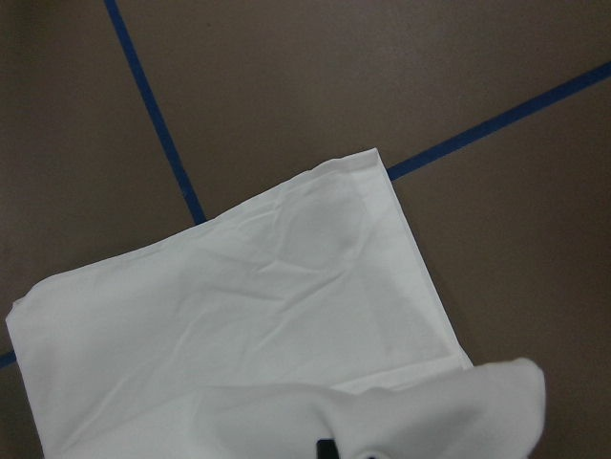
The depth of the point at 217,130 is 36 cm.
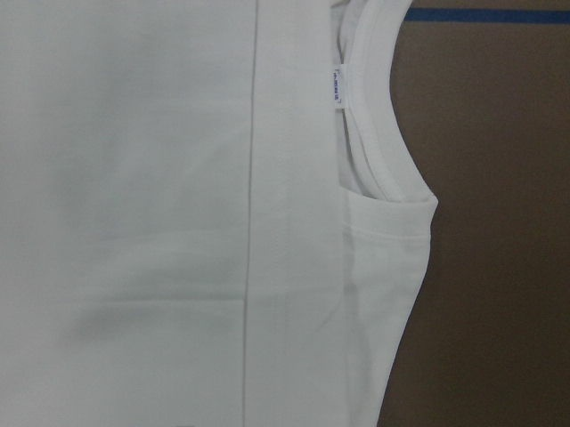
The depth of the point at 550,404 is 24 cm.
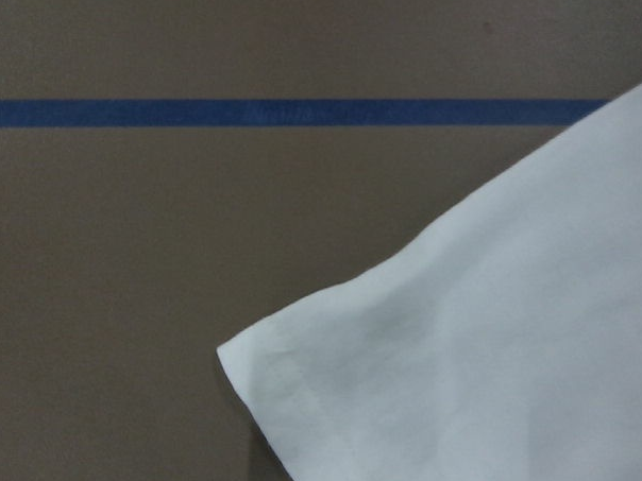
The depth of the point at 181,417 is 16 cm.
